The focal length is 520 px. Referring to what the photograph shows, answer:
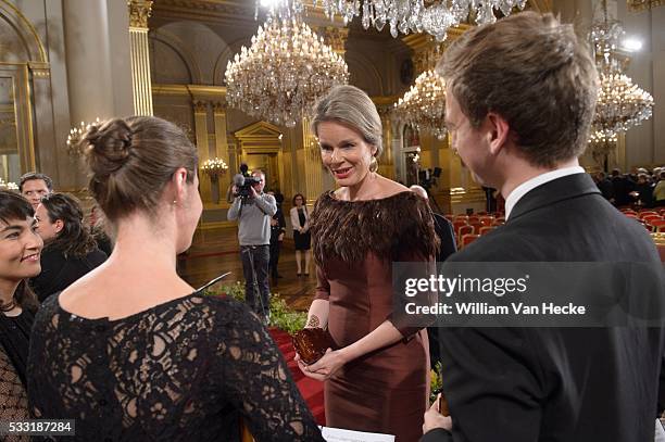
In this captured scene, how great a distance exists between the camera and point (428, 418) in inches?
36.9

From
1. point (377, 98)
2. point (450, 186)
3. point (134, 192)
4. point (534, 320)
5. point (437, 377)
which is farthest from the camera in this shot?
point (377, 98)

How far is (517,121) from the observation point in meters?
0.81

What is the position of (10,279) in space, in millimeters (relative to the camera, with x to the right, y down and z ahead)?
(-1056, 192, 1703)

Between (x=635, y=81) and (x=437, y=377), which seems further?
(x=635, y=81)

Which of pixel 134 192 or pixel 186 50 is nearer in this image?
pixel 134 192

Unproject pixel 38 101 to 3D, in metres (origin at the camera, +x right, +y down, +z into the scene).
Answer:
(-4.41, -1.79, 7.80)

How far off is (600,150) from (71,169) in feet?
48.4

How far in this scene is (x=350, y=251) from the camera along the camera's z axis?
1.82 meters

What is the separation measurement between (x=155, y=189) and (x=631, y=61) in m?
19.1

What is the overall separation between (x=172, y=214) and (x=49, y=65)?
8.13m

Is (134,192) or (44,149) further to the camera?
(44,149)

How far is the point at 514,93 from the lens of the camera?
2.60ft

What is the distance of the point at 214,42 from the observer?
15727 millimetres

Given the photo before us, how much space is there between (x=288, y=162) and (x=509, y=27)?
16201 mm

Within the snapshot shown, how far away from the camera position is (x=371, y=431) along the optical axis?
6.00 ft

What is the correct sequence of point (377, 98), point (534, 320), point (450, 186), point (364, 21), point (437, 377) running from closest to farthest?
point (534, 320) < point (437, 377) < point (364, 21) < point (450, 186) < point (377, 98)

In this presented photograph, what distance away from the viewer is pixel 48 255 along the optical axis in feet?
8.71

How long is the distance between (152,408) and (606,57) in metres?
13.0

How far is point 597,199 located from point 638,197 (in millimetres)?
12935

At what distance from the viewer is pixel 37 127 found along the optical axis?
781 centimetres

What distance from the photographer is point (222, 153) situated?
53.0ft

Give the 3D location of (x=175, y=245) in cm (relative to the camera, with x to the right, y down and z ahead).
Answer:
(-32, 5, 106)
